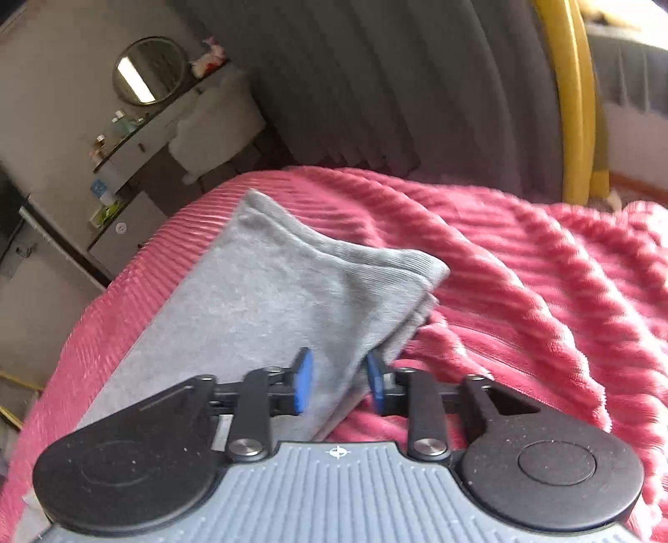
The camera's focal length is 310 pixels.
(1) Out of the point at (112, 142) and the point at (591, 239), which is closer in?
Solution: the point at (591, 239)
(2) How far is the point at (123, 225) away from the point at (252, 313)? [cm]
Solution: 184.6 cm
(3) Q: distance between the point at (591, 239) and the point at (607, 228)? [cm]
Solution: 1.7 cm
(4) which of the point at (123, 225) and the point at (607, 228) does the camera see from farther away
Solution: the point at (123, 225)
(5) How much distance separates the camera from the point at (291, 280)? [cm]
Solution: 22.4 cm
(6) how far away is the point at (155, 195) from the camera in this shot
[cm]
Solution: 164.2 cm
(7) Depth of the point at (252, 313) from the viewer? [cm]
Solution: 21.1 cm
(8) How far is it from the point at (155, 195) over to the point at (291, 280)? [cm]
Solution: 192.7 cm
